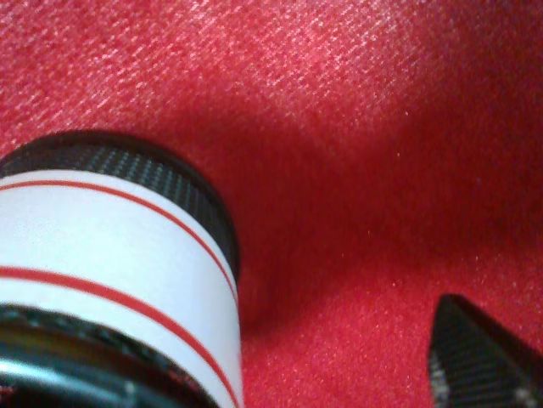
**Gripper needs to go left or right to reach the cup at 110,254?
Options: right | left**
left

